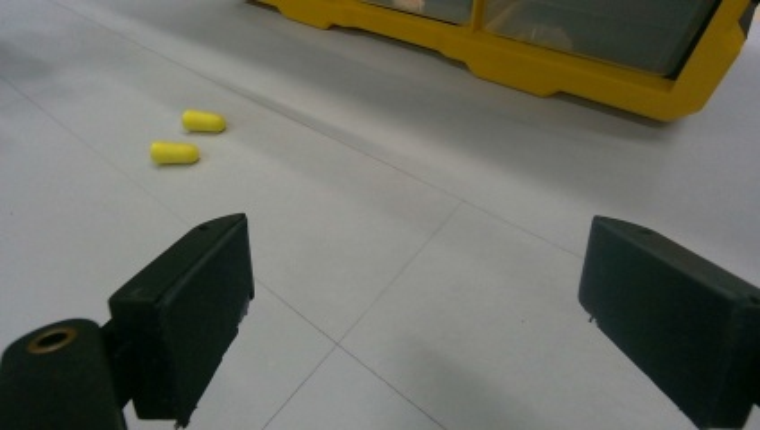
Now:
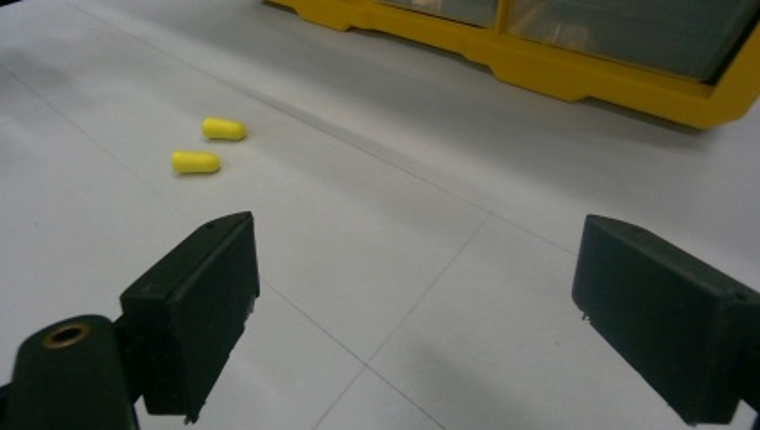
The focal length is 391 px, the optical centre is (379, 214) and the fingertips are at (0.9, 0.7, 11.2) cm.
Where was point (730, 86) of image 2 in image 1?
[689, 80]
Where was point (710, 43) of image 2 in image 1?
[670, 40]
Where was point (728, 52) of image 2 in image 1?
[687, 48]
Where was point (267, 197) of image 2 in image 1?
[248, 188]
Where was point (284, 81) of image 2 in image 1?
[265, 76]
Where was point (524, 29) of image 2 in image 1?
[498, 27]
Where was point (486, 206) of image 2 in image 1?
[464, 197]
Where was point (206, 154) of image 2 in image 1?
[185, 145]
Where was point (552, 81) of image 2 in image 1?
[526, 77]
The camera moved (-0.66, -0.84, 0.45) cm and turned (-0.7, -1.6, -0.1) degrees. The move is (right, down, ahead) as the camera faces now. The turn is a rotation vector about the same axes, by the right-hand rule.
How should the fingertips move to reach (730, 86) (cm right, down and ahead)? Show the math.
Same point in image 1: (689, 80)
Lens distortion: small
Corrected for the turn = (689, 80) rotated by (0.7, 1.6, 0.1) degrees = (709, 72)
Shift in x = 709 − 730 = -21 px
Pixels from centre = 709 − 379 = 330 px
Depth = (focal length × move right − pixels from centre × move ahead) ÷ shift = (391 × (-0.66) − 330 × 0.45) ÷ (-21) = (-258.06 − 148.5) ÷ (-21) = -406.56 ÷ (-21) = 19.4 cm
Right of the camera ≈ 17.6 cm
Down from the camera ≈ -6.4 cm
Offset = (right, down, depth) − fingertips = (17.6, -6.4, 19.4) − (0.9, 0.7, 11.2) = (16.7, -7.1, 8.2) cm
Between the fingers? no
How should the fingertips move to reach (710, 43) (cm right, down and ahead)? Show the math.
Same point in image 1: (670, 40)
Lens distortion: small
Corrected for the turn = (670, 40) rotated by (0.7, 1.6, 0.1) degrees = (689, 31)
Shift in x = 689 − 710 = -21 px
Pixels from centre = 689 − 379 = 310 px
Depth = (focal length × move right − pixels from centre × move ahead) ÷ shift = (391 × (-0.66) − 310 × 0.45) ÷ (-21) = (-258.06 − 139.5) ÷ (-21) = -397.56 ÷ (-21) = 18.9 cm
Right of the camera ≈ 16.2 cm
Down from the camera ≈ -8.4 cm
Offset = (right, down, depth) − fingertips = (16.2, -8.4, 18.9) − (0.9, 0.7, 11.2) = (15.3, -9.1, 7.7) cm
Between the fingers? no
